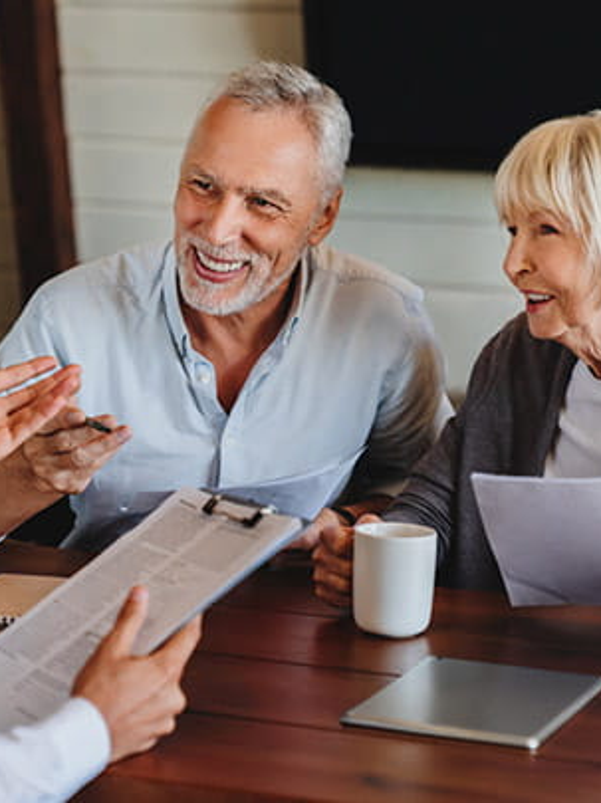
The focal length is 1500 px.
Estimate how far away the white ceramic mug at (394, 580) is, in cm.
160.3
